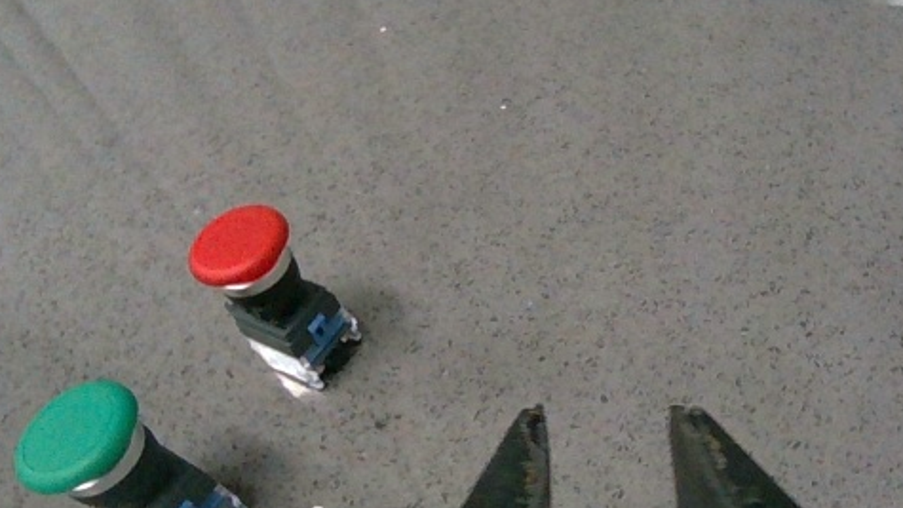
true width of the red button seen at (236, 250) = 3.8 cm
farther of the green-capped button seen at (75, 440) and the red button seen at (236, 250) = the red button
